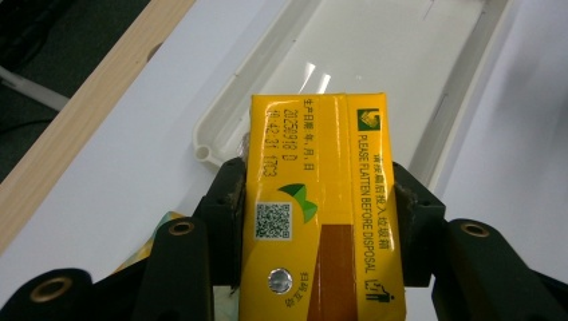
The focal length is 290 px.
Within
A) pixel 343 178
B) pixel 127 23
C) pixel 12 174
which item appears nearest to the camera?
pixel 343 178

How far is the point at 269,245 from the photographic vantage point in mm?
78

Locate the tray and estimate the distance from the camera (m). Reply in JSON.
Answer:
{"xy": [315, 74], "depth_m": 0.316}

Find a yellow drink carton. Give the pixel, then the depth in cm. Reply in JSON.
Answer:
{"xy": [319, 201], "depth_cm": 8.2}

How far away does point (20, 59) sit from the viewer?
1.376 m

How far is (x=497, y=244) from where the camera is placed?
6.4 cm

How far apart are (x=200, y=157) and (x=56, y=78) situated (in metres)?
1.474

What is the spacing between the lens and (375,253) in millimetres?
77

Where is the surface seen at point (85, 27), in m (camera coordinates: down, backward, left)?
(-0.654, -1.411, 0.975)

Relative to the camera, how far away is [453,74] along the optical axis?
0.293 metres

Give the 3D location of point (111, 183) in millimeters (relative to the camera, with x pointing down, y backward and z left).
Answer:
(24, -303, 181)

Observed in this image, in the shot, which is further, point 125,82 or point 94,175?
point 125,82

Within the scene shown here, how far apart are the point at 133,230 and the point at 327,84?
245 mm

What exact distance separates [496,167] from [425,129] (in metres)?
0.068

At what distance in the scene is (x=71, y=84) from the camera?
1.287 metres

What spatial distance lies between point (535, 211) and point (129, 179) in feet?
1.237

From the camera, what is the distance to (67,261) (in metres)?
0.279

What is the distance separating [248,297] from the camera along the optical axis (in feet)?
0.243

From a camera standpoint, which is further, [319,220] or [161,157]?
[161,157]
